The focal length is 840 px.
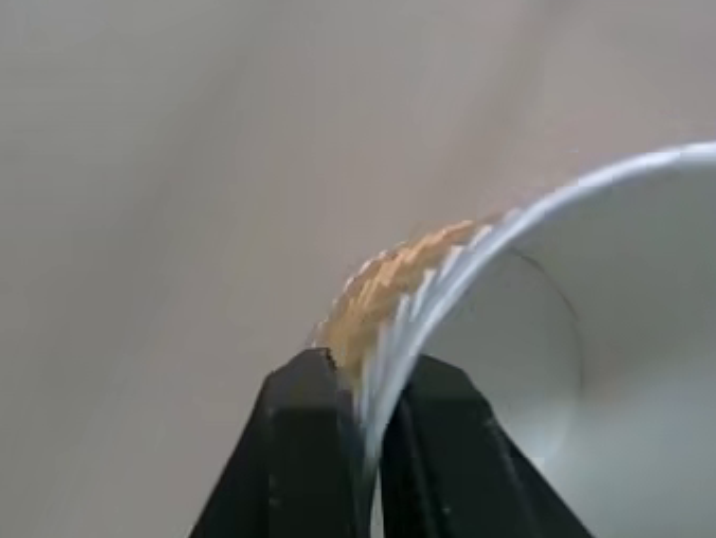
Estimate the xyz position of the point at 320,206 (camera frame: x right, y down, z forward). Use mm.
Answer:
(-8, -13, 169)

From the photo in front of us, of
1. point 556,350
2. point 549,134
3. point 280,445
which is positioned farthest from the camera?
point 549,134

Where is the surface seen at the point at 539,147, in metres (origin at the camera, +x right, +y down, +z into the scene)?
(0.037, -0.025, 0.180)

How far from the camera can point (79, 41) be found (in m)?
0.16

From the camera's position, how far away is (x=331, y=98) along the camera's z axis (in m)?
0.17

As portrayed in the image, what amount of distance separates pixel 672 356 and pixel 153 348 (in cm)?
9.3

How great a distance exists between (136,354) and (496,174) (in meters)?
0.08

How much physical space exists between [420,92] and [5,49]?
3.22 inches

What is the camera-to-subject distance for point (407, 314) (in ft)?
0.26

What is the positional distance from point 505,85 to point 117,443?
107mm

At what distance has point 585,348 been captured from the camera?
155 millimetres

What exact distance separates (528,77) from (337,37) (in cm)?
4.1

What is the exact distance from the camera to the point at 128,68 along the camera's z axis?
15.8 centimetres

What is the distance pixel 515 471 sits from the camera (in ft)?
0.23

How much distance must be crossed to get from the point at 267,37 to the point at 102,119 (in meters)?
0.04

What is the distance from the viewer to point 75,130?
15.6cm

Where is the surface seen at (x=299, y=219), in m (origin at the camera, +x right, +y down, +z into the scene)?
(-0.012, -0.010, 0.168)

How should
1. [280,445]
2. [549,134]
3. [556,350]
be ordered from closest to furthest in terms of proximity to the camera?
[280,445], [556,350], [549,134]

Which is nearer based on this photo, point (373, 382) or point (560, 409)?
point (373, 382)

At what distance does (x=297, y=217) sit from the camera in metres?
0.17

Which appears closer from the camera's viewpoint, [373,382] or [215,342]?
[373,382]

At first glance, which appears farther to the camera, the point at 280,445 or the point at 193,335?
the point at 193,335

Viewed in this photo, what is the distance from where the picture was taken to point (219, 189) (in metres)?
0.16
